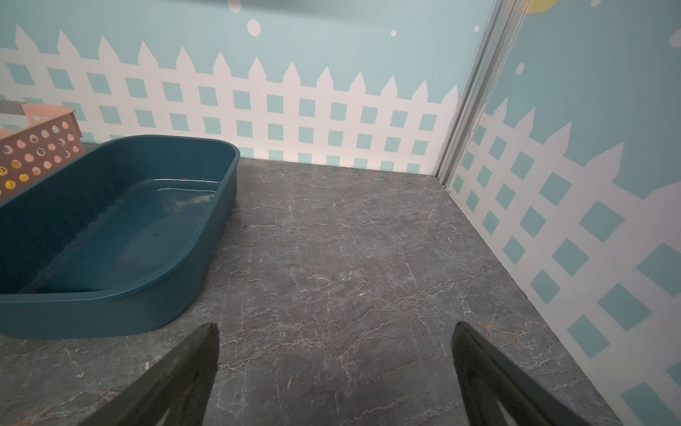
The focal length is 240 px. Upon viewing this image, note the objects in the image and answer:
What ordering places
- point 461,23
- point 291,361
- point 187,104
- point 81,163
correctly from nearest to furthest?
1. point 291,361
2. point 81,163
3. point 461,23
4. point 187,104

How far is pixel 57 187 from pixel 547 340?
0.504 meters

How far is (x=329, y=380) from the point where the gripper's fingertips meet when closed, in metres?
0.120

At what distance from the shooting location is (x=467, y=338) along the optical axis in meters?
0.083

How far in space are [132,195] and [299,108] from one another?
29.3 cm

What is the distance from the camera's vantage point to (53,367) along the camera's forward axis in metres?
0.170

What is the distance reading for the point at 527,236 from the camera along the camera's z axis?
1.083ft

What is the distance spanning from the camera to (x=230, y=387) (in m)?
0.173

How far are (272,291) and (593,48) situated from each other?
0.429 m

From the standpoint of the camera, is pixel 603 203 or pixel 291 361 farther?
pixel 603 203

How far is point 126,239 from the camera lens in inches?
10.34

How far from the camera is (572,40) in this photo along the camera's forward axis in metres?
0.287

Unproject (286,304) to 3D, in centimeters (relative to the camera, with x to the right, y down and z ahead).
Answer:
(-4.6, 9.1, 22.9)

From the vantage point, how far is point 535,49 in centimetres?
33.6

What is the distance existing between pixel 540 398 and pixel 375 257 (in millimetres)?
235

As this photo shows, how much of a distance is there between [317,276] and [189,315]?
12.2 centimetres

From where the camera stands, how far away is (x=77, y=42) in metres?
0.383

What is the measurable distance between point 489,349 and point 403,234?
26.6 centimetres

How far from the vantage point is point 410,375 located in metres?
0.195

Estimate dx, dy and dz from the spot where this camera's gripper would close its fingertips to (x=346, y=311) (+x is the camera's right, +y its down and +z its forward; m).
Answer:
(0.013, 0.048, 0.138)

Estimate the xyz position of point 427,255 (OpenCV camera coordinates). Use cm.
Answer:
(12.1, 6.2, 30.8)

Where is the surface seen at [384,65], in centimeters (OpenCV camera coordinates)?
(8.8, -22.9, 42.0)

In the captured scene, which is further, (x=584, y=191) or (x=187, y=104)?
(x=187, y=104)

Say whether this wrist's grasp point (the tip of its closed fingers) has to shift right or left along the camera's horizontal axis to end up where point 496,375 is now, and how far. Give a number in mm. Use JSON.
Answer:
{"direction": "right", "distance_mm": 48}

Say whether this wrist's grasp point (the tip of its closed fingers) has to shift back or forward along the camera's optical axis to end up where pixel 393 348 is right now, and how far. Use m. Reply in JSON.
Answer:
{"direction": "forward", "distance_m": 0.116}

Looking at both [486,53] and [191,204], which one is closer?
[191,204]

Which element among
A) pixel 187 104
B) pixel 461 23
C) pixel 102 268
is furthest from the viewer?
pixel 187 104
